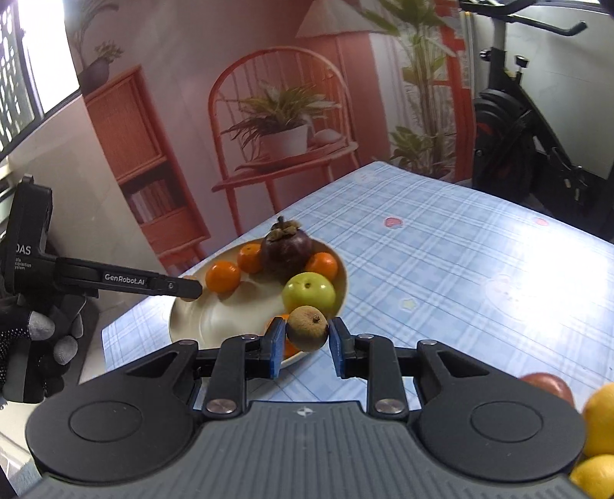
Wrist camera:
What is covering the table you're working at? A light blue and white checked cloth.
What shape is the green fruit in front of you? The green fruit is round.
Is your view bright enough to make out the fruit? Yes, the scene is well lit and the fruit is easy to make out.
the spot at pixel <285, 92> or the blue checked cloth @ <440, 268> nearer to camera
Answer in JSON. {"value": "blue checked cloth @ <440, 268>"}
